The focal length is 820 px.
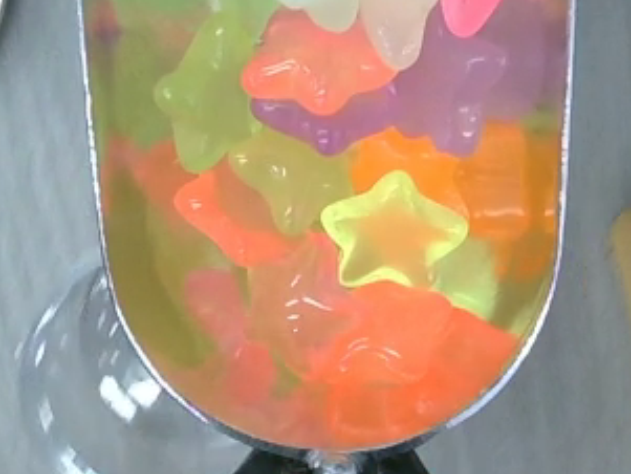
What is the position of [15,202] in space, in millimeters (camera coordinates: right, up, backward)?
(-93, 10, -264)

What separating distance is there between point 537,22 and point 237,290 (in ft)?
0.173

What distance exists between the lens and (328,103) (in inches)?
4.19

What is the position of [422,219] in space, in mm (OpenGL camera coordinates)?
(14, 2, -108)

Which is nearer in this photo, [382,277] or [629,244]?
[382,277]

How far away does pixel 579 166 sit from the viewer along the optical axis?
0.272 m

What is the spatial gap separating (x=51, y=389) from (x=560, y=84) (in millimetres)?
213

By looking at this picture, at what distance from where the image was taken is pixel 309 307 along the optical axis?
108 millimetres

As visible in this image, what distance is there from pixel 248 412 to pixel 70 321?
178mm

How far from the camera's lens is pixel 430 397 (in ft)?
0.354

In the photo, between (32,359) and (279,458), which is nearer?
(279,458)

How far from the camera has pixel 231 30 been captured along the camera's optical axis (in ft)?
0.349

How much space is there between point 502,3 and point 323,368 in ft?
0.172

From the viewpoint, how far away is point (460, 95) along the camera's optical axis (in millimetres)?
108

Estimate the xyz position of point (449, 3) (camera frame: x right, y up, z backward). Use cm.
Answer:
(1.7, 2.9, -10.7)

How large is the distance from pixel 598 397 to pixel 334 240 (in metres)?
0.209

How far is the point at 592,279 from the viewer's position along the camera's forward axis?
0.277m

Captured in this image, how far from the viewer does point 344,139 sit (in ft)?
0.351

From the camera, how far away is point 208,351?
0.352ft
